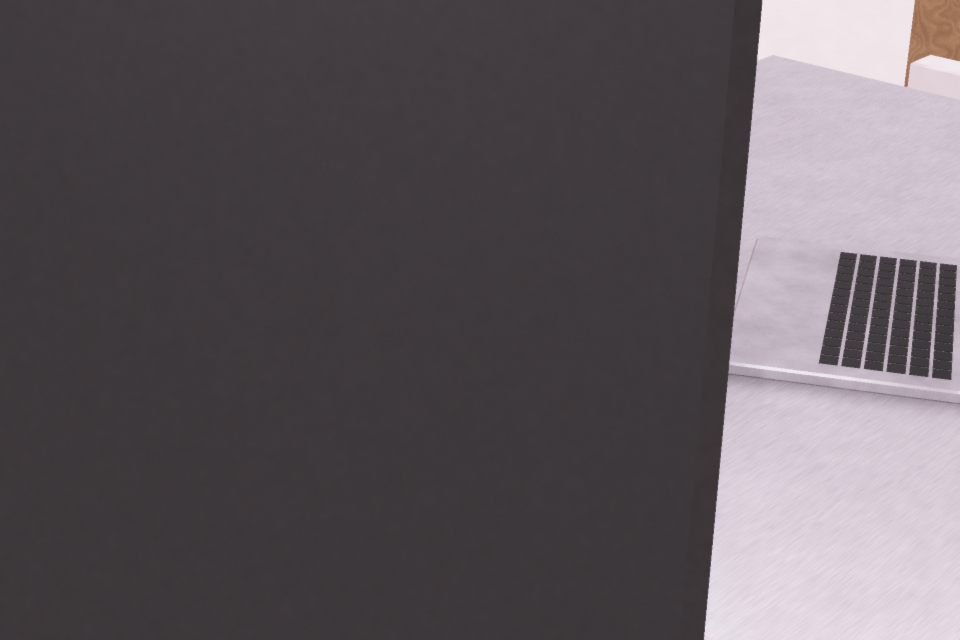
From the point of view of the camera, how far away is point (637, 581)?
2.807 ft

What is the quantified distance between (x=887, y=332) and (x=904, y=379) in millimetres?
94

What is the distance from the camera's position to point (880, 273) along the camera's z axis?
1.847m

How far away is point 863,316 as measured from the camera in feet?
5.749

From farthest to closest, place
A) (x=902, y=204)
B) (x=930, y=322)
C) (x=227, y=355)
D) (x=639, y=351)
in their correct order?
(x=902, y=204) > (x=930, y=322) > (x=227, y=355) > (x=639, y=351)

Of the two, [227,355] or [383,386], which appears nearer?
[383,386]

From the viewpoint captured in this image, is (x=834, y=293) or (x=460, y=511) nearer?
(x=460, y=511)

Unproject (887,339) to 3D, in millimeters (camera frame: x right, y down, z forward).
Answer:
(359, 17, 1710)

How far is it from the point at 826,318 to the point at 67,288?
867 millimetres

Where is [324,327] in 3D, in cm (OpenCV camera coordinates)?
(-7.5, 0.4, 94.0)

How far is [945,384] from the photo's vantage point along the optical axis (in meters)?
1.630

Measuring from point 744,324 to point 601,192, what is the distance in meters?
0.947

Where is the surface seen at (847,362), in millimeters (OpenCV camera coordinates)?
(314, 36, 1661)

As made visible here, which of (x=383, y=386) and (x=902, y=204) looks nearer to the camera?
(x=383, y=386)

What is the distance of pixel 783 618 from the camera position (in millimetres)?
1315

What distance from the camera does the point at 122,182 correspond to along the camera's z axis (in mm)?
1009

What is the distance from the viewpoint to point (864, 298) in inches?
70.48

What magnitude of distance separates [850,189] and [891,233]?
129 mm

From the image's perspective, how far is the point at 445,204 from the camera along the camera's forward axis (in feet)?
2.832

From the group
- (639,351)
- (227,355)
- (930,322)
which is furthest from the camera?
(930,322)

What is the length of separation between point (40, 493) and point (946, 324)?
906 millimetres

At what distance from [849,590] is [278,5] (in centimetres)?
66.3

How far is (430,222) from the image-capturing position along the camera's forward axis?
2.862 feet
